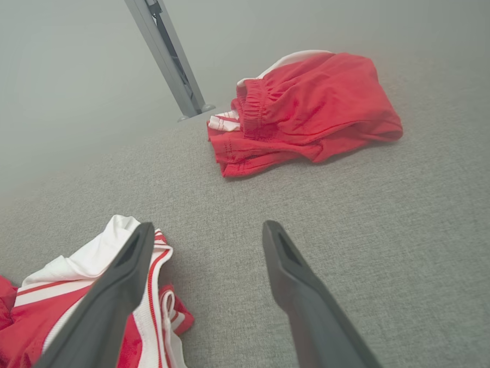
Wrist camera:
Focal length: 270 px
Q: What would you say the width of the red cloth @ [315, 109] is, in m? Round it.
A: It's about 0.15 meters across.
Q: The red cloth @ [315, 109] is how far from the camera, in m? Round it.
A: Roughly 0.24 meters from the viewpoint.
